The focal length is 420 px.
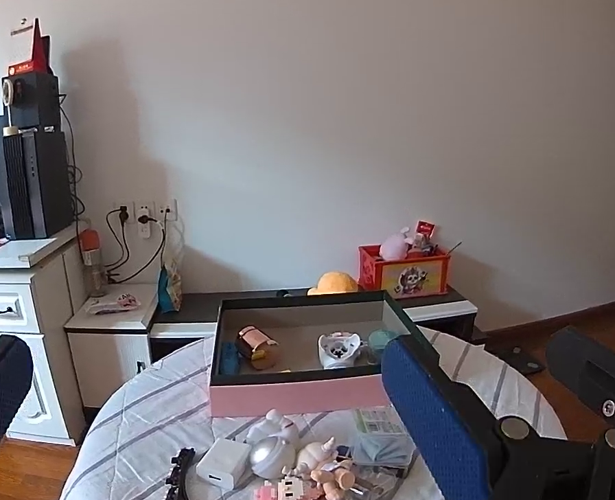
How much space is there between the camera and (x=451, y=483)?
0.078 metres

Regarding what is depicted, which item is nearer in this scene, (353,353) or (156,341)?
(353,353)

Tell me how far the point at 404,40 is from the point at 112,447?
1.733 m

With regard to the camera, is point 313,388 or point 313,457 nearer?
point 313,457

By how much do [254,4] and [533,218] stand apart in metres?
1.607

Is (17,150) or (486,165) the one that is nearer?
(17,150)

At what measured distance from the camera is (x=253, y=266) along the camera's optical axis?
1.692 metres

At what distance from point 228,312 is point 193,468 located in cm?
32.2

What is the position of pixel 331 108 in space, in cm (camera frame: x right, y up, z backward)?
(11.1, 54.8, -160.0)

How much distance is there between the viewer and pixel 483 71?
1.680 meters

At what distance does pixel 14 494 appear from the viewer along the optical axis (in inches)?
36.64

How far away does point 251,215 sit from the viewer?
5.385ft

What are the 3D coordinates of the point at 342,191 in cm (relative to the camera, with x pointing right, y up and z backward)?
(14.4, 23.0, -168.2)

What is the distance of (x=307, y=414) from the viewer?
481mm

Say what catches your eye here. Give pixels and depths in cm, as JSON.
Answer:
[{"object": "blue pack", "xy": [382, 450], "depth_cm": 37.2}, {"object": "pink box", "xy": [292, 395], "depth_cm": 47.3}, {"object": "black hair clip", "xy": [180, 481], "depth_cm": 34.7}, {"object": "silver round toy", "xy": [269, 457], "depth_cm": 36.2}, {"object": "white charger cube", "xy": [224, 462], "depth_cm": 36.8}, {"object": "small doll", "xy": [327, 464], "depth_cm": 35.4}]

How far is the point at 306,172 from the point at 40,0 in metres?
1.348

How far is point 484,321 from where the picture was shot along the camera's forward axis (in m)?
1.968

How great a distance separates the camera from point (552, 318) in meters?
2.065
